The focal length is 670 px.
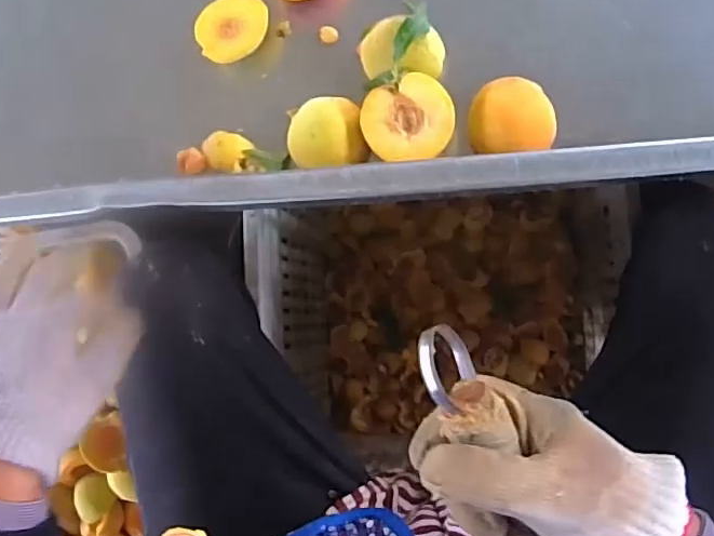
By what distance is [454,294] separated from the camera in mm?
811

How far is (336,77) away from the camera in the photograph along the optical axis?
19.21 inches

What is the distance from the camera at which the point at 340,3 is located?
0.495 metres

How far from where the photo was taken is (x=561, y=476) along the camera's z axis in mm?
258

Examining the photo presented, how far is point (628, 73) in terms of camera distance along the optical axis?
17.30 inches

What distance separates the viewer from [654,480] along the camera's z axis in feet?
0.869

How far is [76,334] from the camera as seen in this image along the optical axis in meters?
0.364

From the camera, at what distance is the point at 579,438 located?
0.273 m
